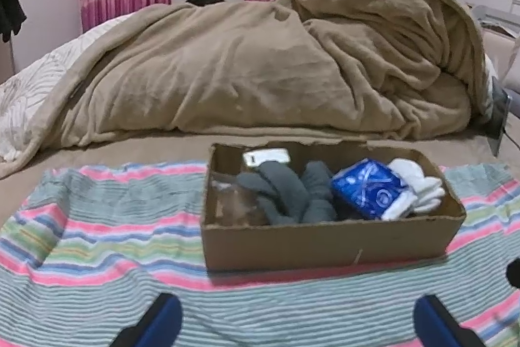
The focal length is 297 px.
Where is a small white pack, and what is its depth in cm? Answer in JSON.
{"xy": [267, 157], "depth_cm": 28.8}
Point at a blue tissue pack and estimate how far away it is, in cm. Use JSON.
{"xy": [368, 189], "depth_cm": 27.4}
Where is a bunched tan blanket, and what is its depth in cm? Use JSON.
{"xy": [298, 64], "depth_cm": 48.2}
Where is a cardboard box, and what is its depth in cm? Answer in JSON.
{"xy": [327, 238], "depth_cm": 24.8}
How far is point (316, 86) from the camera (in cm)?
49.5
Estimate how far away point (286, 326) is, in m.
0.23
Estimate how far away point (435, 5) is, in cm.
43.1
